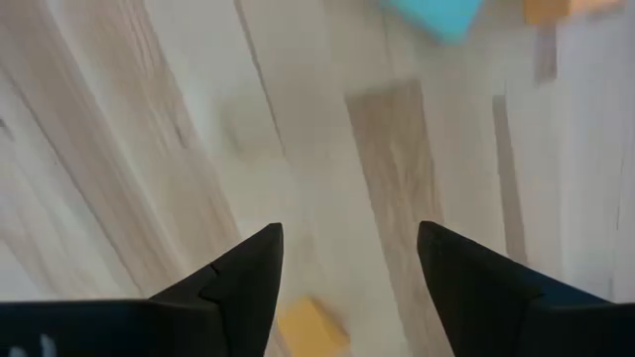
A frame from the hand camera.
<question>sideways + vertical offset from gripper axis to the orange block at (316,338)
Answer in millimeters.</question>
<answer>You'd move 14 millimeters left and 122 millimeters down.</answer>
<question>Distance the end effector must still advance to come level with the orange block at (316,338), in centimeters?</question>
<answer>Roughly 7.5 centimeters.</answer>
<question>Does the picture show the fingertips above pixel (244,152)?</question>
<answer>No.</answer>
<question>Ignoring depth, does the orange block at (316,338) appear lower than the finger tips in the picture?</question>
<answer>Yes.</answer>
